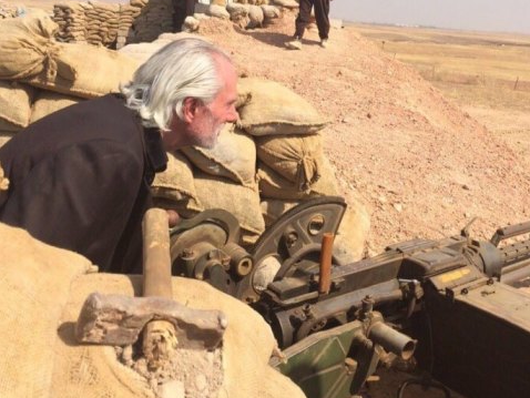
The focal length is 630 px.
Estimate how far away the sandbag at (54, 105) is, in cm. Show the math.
Opposite edges: (30, 121), (78, 99)
Real span ≈ 33.8 cm
Apparent span = √((78 − 30)² + (121 − 99)²) = 53 px
Distance from the camera = focal length × real span ÷ apparent span = 630 × 33.8 ÷ 53 = 401.8 cm
